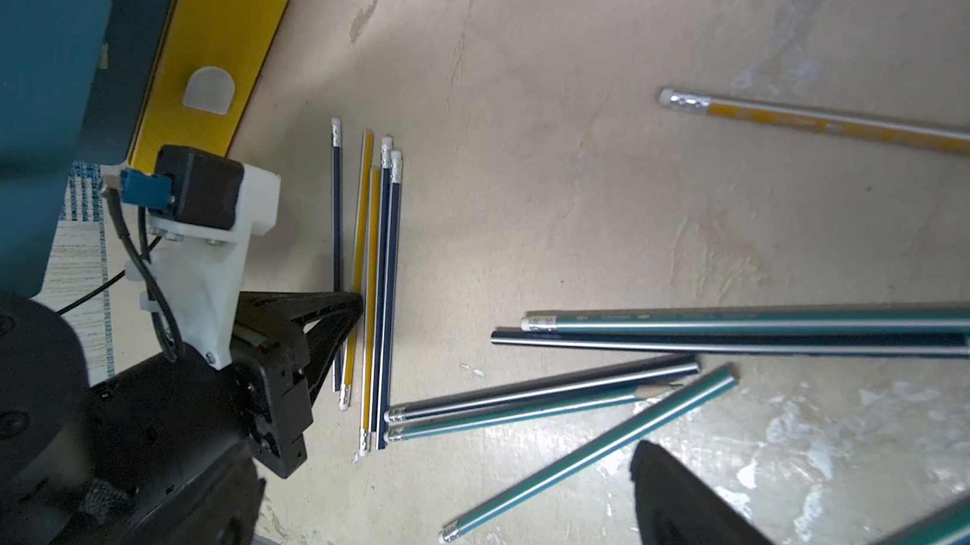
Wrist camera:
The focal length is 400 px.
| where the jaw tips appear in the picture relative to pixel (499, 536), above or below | above |
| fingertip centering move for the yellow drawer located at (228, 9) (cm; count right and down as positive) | -16.5, -10.1 |
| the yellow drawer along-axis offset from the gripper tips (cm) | 27.8 |
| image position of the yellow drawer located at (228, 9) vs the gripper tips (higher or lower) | higher |
